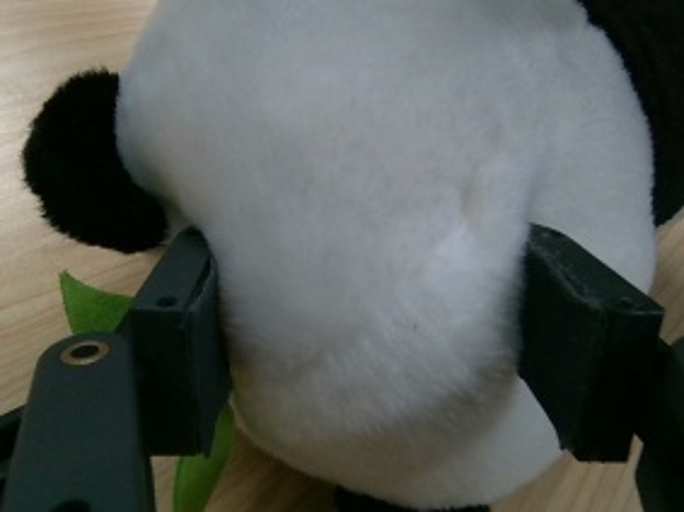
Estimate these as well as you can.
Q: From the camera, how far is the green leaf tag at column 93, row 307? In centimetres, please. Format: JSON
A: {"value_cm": 13.9}
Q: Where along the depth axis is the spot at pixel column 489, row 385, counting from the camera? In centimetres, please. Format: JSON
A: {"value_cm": 8.8}
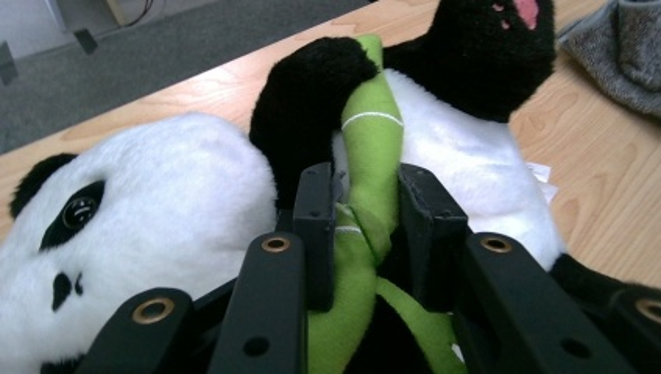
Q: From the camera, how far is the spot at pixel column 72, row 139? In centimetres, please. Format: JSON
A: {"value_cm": 22.9}
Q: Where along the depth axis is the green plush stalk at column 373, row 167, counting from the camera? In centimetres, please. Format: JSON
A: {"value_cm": 9.8}
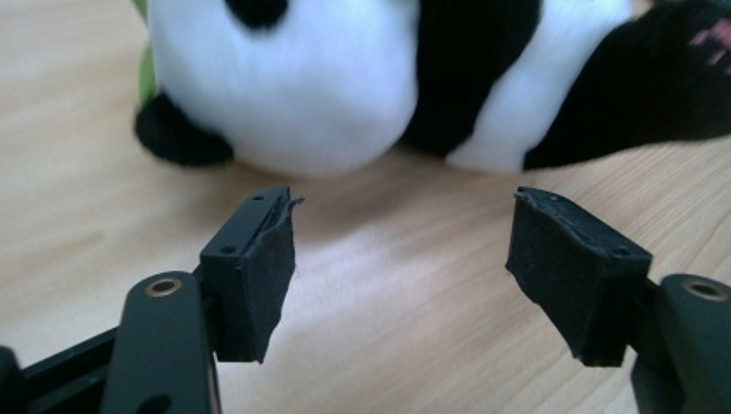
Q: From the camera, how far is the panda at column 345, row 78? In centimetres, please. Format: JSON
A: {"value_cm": 12.5}
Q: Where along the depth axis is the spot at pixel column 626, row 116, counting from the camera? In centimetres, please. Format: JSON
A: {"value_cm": 14.4}
